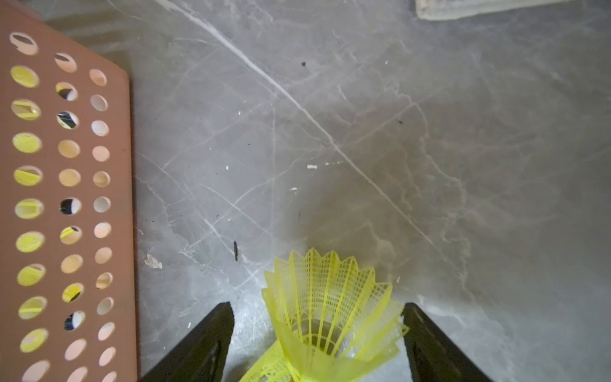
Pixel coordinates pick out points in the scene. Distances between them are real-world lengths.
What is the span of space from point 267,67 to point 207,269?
0.13 meters

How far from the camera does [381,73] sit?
0.411 feet

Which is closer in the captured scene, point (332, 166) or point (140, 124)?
point (332, 166)

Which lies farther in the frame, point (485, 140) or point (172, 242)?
point (172, 242)

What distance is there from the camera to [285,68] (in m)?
0.14

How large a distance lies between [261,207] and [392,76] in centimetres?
10.8

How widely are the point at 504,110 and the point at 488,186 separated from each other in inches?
1.50

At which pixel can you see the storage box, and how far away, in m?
(120, 198), 0.145 m

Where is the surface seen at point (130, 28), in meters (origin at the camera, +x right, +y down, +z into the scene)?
(-0.132, -0.111, 0.156)

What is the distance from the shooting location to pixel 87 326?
0.412ft

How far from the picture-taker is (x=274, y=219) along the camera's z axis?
0.452ft

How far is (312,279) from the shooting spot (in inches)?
5.22

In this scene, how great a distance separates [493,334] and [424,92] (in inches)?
5.09

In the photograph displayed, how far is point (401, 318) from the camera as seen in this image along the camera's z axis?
4.86 inches

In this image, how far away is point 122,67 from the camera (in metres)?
0.16

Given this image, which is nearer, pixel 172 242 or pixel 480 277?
pixel 480 277

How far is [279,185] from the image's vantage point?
13.7cm

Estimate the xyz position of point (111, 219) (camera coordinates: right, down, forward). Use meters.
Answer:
(-0.131, 0.016, 0.140)
